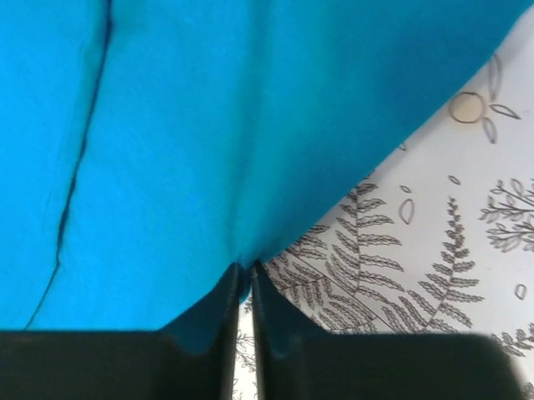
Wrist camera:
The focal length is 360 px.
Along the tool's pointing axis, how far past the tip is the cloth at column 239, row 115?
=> 2.6 centimetres
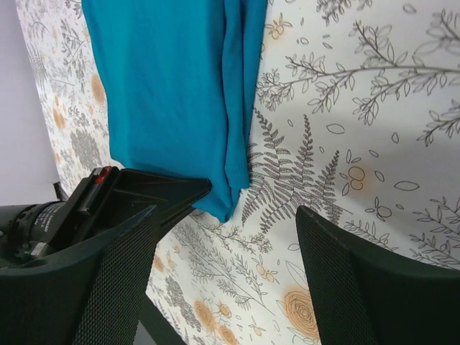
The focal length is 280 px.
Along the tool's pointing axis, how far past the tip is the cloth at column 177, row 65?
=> 12.4 centimetres
